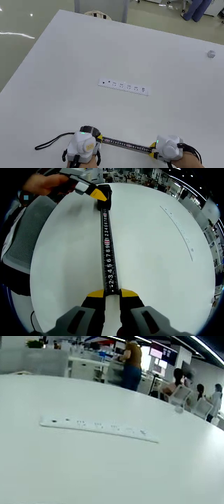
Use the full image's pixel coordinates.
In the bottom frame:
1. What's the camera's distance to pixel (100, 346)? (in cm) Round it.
600
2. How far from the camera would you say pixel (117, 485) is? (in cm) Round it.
24
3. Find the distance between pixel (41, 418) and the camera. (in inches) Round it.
14
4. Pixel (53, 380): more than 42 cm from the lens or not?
Yes
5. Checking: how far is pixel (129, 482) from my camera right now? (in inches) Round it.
10
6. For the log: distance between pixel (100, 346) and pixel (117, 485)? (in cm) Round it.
647
